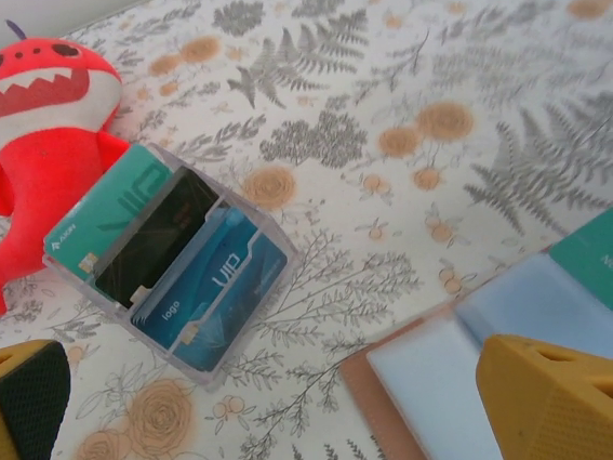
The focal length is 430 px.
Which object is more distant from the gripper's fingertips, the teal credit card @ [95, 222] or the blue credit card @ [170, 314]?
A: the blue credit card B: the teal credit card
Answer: B
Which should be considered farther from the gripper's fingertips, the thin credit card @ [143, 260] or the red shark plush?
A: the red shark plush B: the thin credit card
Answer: A
